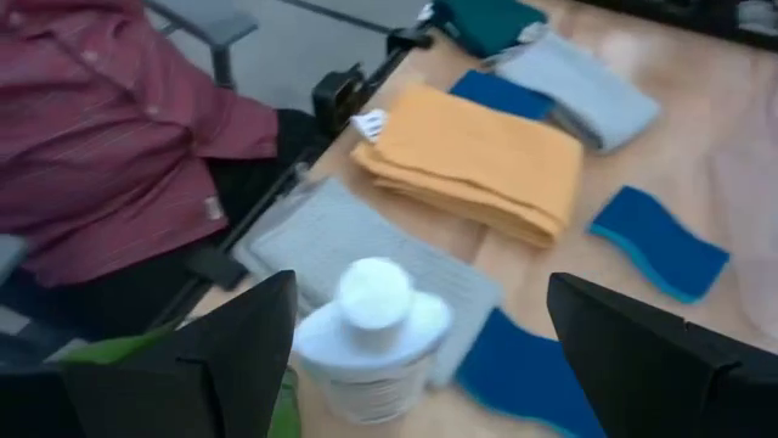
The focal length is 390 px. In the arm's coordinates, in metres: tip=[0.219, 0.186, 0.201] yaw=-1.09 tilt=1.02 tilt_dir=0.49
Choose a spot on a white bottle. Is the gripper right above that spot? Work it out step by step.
White bottle: pixel (371, 371)
Where the gripper would land: (412, 430)
Offset right in the image ≈ -0.022 m
Offset up in the image ≈ 0.007 m
Image right, in the arm's axes = (cos(yaw), sin(yaw)) = (cos(-1.09), sin(-1.09)) = (0.462, -0.887)
Image up, in the arm's axes = (-sin(yaw), cos(yaw)) = (0.887, 0.462)
Move = offset right × image right + offset up × image up = -0.022 × (0.462, -0.887) + 0.007 × (0.887, 0.462) = (-0.004, 0.023) m
Goal = tip + move = (0.219, 0.186) + (-0.004, 0.023) = (0.215, 0.209) m
Length of the move = √((-0.004)² + 0.023²) = 0.023 m
Lined up (within 0.02 m)? 0.023 ≥ 0.02, so no
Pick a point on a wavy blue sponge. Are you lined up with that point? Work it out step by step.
Wavy blue sponge: pixel (678, 260)
Where the gripper would land: (412, 430)
Offset right in the image ≈ 0.244 m
Offset up in the image ≈ 0.132 m
Image right, in the arm's axes = (cos(yaw), sin(yaw)) = (cos(-1.09), sin(-1.09)) = (0.462, -0.887)
Image up, in the arm's axes = (-sin(yaw), cos(yaw)) = (0.887, 0.462)
Move = offset right × image right + offset up × image up = 0.244 × (0.462, -0.887) + 0.132 × (0.887, 0.462) = (0.230, -0.155) m
Goal = tip + move = (0.219, 0.186) + (0.230, -0.155) = (0.449, 0.031) m
Length of the move = √(0.230² + (-0.155)²) = 0.277 m
Lined up (within 0.02 m)? 0.277 ≥ 0.02, so no
